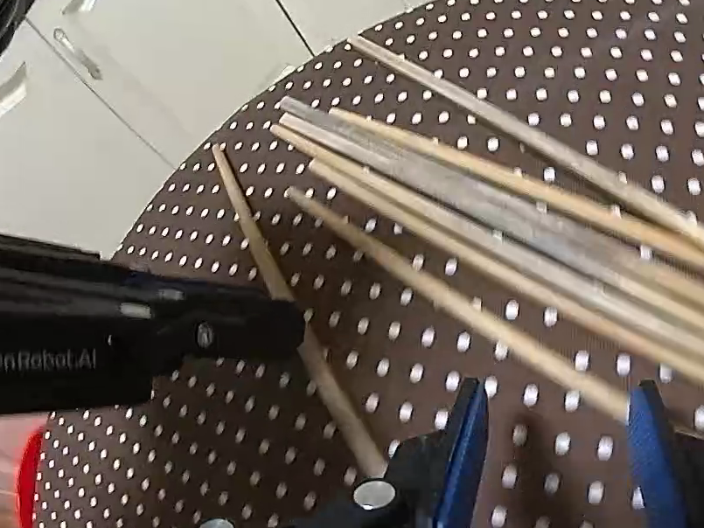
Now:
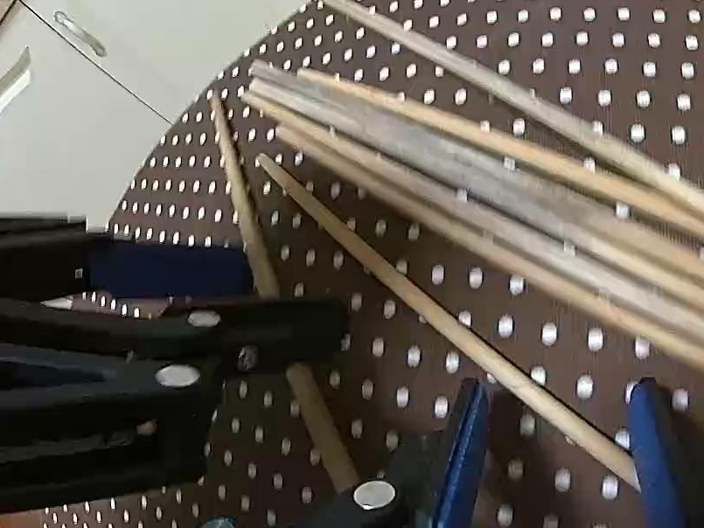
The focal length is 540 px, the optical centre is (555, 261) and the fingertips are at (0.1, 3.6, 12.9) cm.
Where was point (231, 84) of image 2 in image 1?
[257, 117]
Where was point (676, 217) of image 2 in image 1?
[693, 257]
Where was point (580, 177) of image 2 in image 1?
[607, 220]
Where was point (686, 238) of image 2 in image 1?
[702, 275]
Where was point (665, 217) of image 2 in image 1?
[684, 257]
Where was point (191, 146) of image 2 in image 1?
[213, 174]
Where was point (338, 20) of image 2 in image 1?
[368, 64]
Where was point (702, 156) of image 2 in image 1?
out of view
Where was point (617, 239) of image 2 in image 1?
[642, 276]
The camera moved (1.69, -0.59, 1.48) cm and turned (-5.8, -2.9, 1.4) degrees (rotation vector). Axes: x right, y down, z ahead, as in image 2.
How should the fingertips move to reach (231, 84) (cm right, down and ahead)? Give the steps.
Match in image 1: (257, 117)
Lens distortion: too large to triangulate
Depth by eye ≈ 20.8 cm
Right of the camera ≈ -15.0 cm
Down from the camera ≈ -8.2 cm
Offset = (right, down, depth) - fingertips = (-15.0, -8.2, 20.8) - (0.1, 3.6, 12.9) = (-15.1, -11.8, 7.9) cm
Between the fingers? no
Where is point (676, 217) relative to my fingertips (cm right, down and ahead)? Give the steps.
Match in image 1: (693, 257)
Lens distortion: small
Corrected for the turn = (693, 257) rotated by (5.8, 2.9, -1.4) degrees = (723, 198)
Shift in x = 723 - 676 = 47 px
Pixels from centre = 723 - 555 = 168 px
Depth = (focal length * move right - pixels from centre * move ahead) / shift = (540 * 1.69 - 168 * 1.48) / 47 = (912.6 - 248.64) / 47 = 663.96 / 47 = 14.1 cm
Right of the camera = (x - centre x) * depth / focal length = (676 - 555) * 14.1 / 540 = 3.2 cm
Down from the camera = (y - centre y) * depth / focal length = (217 - 261) * 14.1 / 540 = -1.1 cm
Offset = (right, down, depth) - fingertips = (3.2, -1.1, 14.1) - (0.1, 3.6, 12.9) = (3.1, -4.7, 1.2) cm
Between the fingers? no
